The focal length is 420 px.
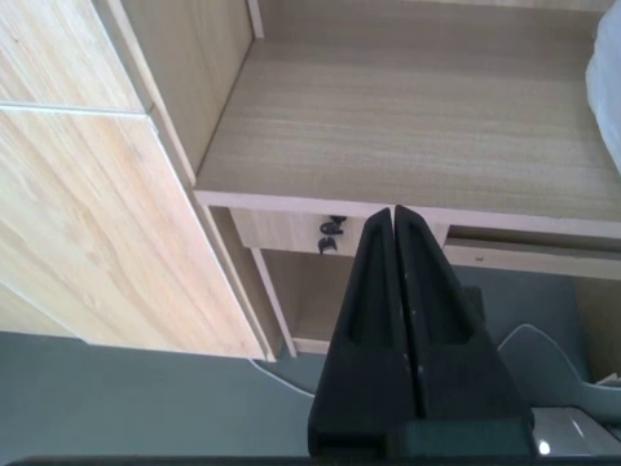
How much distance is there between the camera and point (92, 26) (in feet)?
1.201

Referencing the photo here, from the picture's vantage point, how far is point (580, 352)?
105.9 centimetres

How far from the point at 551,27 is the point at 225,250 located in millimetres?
666

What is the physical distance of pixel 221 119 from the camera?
1.950 feet

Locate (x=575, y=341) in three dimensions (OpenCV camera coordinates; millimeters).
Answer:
(713, 292, 1079)

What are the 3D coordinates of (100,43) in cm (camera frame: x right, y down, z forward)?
(-17.6, -16.0, 37.9)

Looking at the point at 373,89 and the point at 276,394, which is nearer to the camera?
the point at 373,89

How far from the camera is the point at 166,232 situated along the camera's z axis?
62.3 cm

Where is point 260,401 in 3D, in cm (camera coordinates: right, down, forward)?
(-12.8, 44.2, 111.7)

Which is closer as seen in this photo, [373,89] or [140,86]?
[140,86]

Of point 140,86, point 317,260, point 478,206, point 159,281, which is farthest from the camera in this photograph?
point 317,260

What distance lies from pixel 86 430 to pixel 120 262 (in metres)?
0.644

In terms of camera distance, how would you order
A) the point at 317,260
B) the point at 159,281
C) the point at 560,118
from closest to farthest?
the point at 560,118 → the point at 159,281 → the point at 317,260

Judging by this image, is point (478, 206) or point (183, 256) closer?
point (478, 206)

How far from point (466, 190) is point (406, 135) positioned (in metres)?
0.116

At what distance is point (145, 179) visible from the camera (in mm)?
526

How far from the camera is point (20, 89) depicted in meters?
0.440

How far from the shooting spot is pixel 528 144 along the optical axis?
1.774 feet

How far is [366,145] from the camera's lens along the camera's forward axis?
1.812 ft

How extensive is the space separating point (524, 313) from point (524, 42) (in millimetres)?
752

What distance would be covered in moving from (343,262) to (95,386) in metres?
0.738

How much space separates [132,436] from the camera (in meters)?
1.094

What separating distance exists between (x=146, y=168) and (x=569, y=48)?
672 mm
